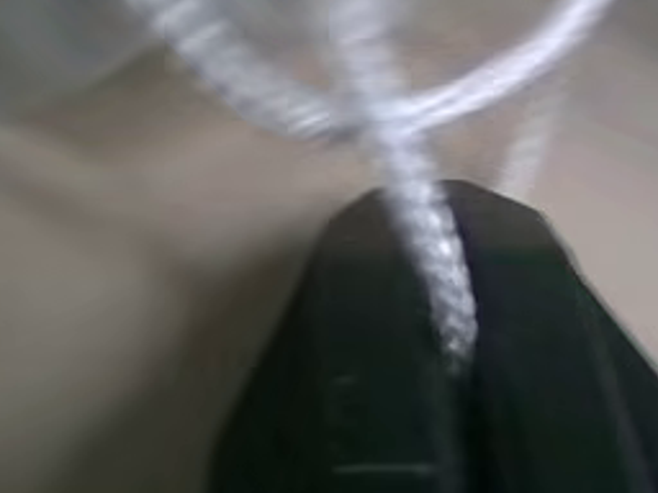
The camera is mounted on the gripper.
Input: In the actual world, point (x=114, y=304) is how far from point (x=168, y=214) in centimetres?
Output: 1.0
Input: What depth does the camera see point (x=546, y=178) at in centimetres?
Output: 11.0
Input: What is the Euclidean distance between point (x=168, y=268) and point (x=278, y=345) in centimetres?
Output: 2.5
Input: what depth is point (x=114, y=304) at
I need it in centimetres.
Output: 9.2
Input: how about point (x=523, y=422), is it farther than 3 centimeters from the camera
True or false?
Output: true
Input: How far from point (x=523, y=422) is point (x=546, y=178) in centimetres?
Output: 5.0
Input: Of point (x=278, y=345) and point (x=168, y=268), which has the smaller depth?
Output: point (x=278, y=345)
